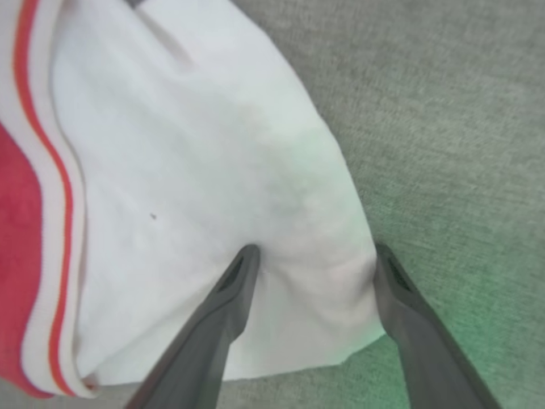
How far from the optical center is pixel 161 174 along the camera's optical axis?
0.316 ft

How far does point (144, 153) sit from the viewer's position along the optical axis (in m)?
0.096

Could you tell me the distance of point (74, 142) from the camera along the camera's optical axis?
0.100m

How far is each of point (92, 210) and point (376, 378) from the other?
4.55 inches

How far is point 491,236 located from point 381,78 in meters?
0.059

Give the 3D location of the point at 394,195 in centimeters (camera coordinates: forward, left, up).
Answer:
(8.3, -3.7, 0.3)

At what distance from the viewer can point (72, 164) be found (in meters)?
0.100

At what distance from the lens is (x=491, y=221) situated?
7.8cm

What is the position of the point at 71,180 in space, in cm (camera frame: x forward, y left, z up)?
(10.1, 6.7, 0.8)

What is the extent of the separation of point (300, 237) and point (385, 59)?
60 mm

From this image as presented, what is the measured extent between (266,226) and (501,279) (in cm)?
7.7

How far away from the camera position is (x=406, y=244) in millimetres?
85

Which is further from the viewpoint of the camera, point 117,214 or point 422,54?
point 117,214

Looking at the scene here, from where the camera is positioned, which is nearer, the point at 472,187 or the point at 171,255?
the point at 472,187

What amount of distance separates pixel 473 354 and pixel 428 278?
0.032 metres

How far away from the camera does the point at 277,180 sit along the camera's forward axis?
8.8cm

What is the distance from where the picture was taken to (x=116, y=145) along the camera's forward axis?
0.097 m

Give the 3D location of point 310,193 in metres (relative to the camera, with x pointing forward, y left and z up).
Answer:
(0.086, -0.012, 0.003)

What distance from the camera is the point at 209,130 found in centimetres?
8.9

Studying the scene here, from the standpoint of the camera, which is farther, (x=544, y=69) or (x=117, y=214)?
(x=117, y=214)

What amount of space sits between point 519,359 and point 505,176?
2.48 inches
